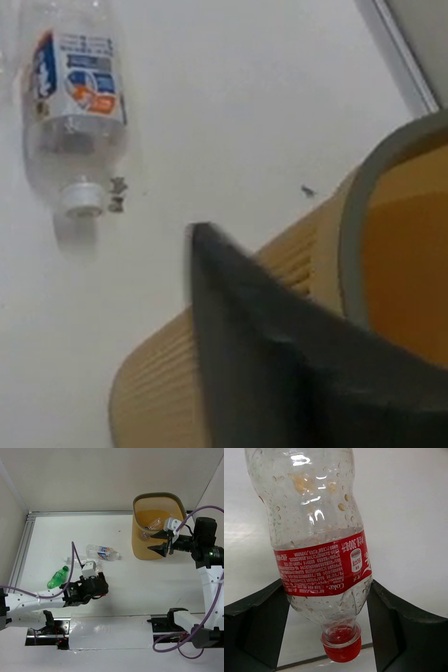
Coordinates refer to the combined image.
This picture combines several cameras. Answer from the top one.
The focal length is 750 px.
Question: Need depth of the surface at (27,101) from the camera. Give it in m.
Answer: 0.522 m

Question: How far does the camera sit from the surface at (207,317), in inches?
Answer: 5.1 in

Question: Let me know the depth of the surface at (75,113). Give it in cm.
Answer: 49.4 cm

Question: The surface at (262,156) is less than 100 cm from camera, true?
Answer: yes

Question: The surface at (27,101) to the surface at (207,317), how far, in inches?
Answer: 16.9 in

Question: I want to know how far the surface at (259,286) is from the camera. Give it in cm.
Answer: 11.1 cm

